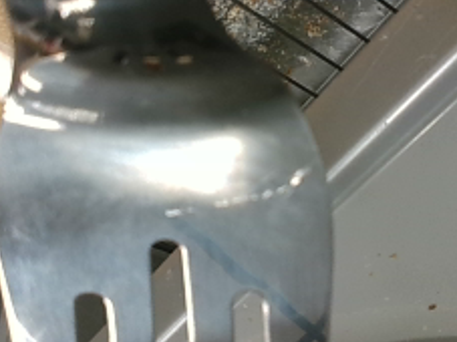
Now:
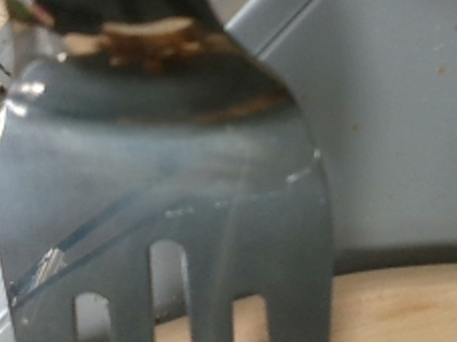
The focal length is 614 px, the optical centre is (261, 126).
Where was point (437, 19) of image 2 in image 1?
[368, 252]
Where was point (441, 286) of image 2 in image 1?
out of view
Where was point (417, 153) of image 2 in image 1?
[364, 310]
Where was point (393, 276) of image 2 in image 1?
out of view
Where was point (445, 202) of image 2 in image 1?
[385, 327]
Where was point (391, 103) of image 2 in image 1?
[344, 292]
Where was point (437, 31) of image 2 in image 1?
[369, 257]
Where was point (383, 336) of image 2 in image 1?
out of view
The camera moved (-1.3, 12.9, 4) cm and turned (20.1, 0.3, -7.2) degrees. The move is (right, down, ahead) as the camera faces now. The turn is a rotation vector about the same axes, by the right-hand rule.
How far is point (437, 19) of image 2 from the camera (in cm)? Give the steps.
Same point in image 1: (368, 252)
Lens distortion: small
Corrected for the turn = (368, 252) rotated by (-20.1, -0.3, 7.2) degrees = (347, 520)
Parallax in y = 520 − 19 = 501 px
Pixels from centre = 520 − 126 = 394 px
Depth = (focal length × move down − pixels from centre × move ahead) ÷ parallax = (614 × 12.9 − 394 × 4) ÷ 501 = (7920.6 − 1576) ÷ 501 = 6344.6 ÷ 501 = 12.7 cm
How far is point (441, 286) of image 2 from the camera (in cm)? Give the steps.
Same point in image 1: out of view, so can't triangulate
Estimated depth ≈ 12.8 cm
